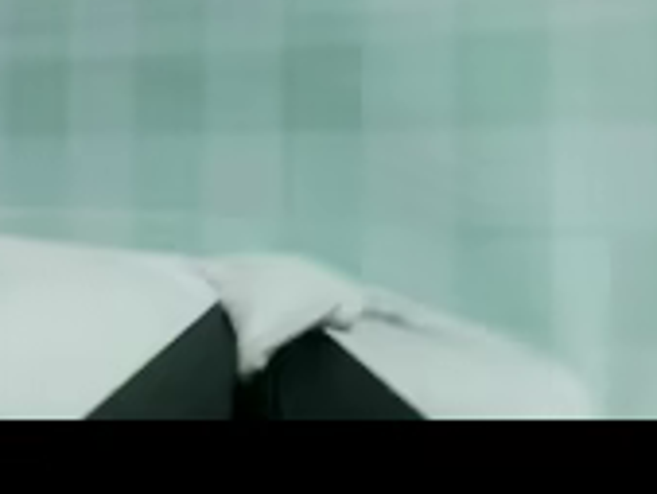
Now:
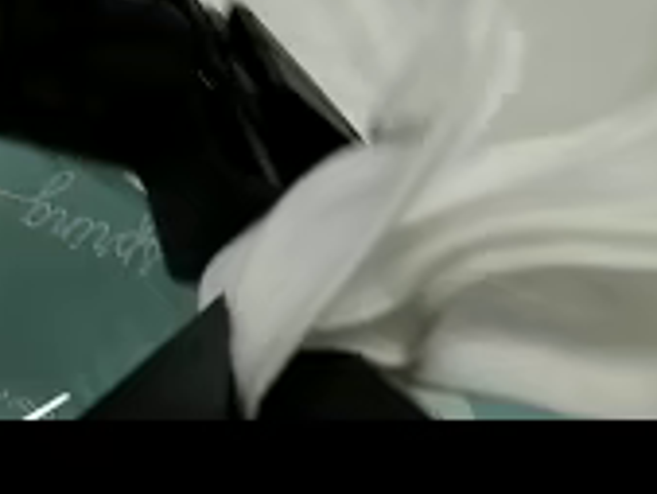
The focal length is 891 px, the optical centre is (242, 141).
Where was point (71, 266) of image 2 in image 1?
out of view
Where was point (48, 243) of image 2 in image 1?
out of view
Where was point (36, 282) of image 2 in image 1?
out of view
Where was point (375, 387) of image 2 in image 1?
on the gripper
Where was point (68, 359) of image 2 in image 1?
out of view
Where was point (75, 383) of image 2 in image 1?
out of view
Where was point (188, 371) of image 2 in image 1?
on the gripper
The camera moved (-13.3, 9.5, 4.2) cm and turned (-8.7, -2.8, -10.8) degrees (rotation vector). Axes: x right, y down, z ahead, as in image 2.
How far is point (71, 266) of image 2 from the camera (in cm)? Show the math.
In image 1: out of view, so can't triangulate
Depth by eye ~ 51.5 cm
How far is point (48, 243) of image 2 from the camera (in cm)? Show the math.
In image 1: out of view, so can't triangulate
Depth by eye ~ 52.2 cm
